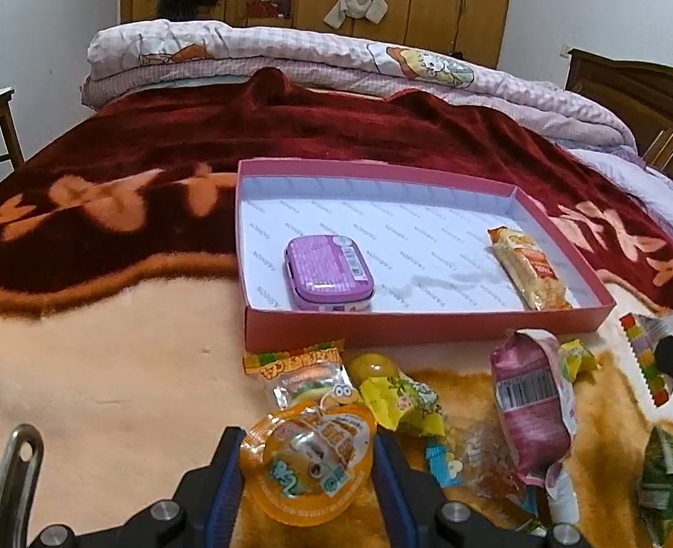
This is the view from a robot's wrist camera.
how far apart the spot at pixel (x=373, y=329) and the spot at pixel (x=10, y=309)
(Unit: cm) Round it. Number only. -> 24
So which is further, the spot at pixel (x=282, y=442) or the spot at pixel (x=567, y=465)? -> spot at pixel (x=567, y=465)
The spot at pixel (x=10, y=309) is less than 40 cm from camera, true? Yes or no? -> yes
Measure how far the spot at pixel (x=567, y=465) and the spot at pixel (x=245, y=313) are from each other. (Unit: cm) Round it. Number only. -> 19
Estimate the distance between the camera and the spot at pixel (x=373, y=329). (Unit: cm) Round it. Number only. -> 19
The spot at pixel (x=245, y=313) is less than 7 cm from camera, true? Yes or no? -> no
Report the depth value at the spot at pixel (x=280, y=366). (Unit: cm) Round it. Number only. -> 17
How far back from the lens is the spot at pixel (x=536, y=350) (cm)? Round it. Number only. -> 14
